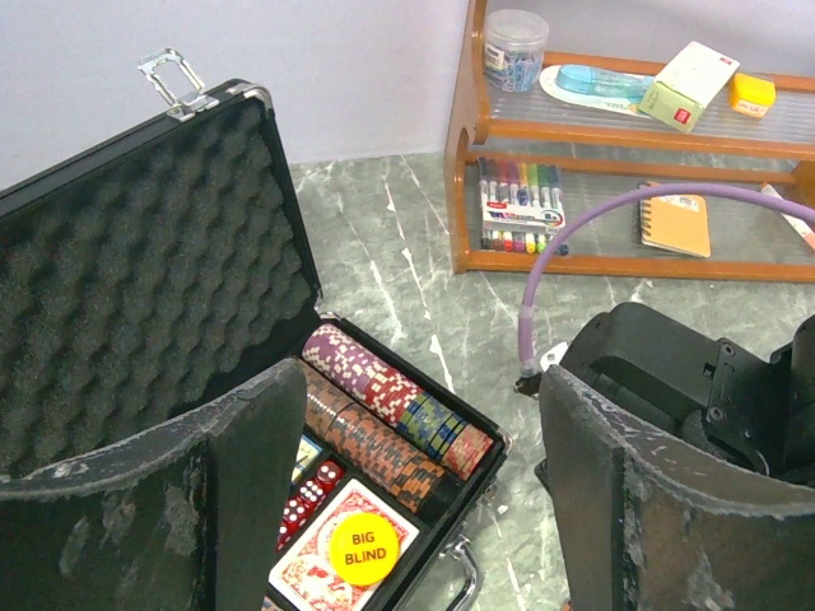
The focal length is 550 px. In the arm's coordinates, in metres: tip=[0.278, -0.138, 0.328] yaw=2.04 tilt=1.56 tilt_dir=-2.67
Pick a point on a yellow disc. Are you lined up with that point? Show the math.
Yellow disc: pixel (364, 546)
Where the gripper would land if lowered straight down: (372, 606)
Error right in the image ≈ -0.009 m
Error up in the image ≈ 0.030 m
Image right, in the arm's axes = (cos(yaw), sin(yaw)) = (cos(2.04), sin(2.04)) = (-0.452, 0.892)
Image up, in the arm's axes = (-sin(yaw), cos(yaw)) = (-0.892, -0.452)
Move = error right × image right + error up × image up = -0.009 × (-0.452, 0.892) + 0.030 × (-0.892, -0.452) = (-0.023, -0.022) m
Goal = tip + move = (0.278, -0.138) + (-0.023, -0.022) = (0.255, -0.160) m
Distance to move = √((-0.023)² + (-0.022)²) = 0.032 m
Lined up (within 0.02 m)? 0.032 ≥ 0.02, so no
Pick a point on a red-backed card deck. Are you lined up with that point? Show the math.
Red-backed card deck: pixel (304, 579)
Where the gripper would land if lowered straight down: (372, 606)
Error right in the image ≈ -0.048 m
Error up in the image ≈ 0.010 m
Image right, in the arm's axes = (cos(yaw), sin(yaw)) = (cos(2.04), sin(2.04)) = (-0.452, 0.892)
Image up, in the arm's axes = (-sin(yaw), cos(yaw)) = (-0.892, -0.452)
Move = error right × image right + error up × image up = -0.048 × (-0.452, 0.892) + 0.010 × (-0.892, -0.452) = (0.013, -0.047) m
Goal = tip + move = (0.278, -0.138) + (0.013, -0.047) = (0.291, -0.185) m
Distance to move = √(0.013² + (-0.047)²) = 0.049 m
Lined up (within 0.02 m)? 0.049 ≥ 0.02, so no
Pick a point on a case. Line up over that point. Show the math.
Case: pixel (113, 292)
Where the gripper would land if lowered straight down: (372, 606)
Error right in the image ≈ -0.179 m
Error up in the image ≈ 0.138 m
Image right, in the arm's axes = (cos(yaw), sin(yaw)) = (cos(2.04), sin(2.04)) = (-0.452, 0.892)
Image up, in the arm's axes = (-sin(yaw), cos(yaw)) = (-0.892, -0.452)
Move = error right × image right + error up × image up = -0.179 × (-0.452, 0.892) + 0.138 × (-0.892, -0.452) = (-0.042, -0.222) m
Goal = tip + move = (0.278, -0.138) + (-0.042, -0.222) = (0.236, -0.360) m
Distance to move = √((-0.042)² + (-0.222)²) = 0.226 m
Already lined up (within 0.02 m)? 0.226 ≥ 0.02, so no
